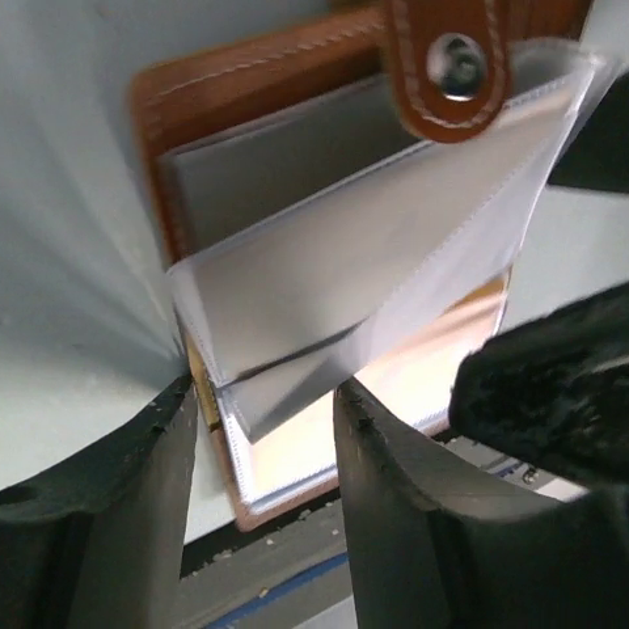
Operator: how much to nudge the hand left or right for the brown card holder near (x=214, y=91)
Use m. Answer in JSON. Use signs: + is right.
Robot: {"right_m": -0.008}
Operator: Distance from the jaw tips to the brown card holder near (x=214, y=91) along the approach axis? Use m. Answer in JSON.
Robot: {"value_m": 0.012}
